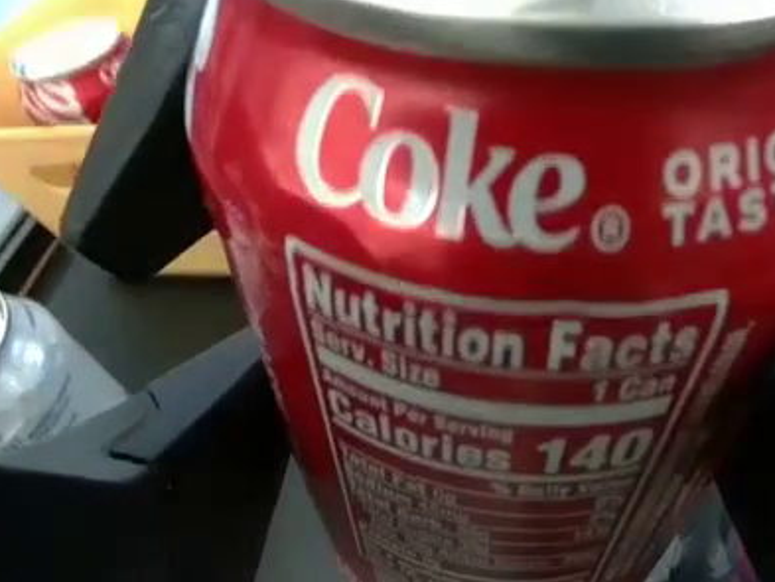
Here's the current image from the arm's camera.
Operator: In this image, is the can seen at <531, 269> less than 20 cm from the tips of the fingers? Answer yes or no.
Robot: Yes.
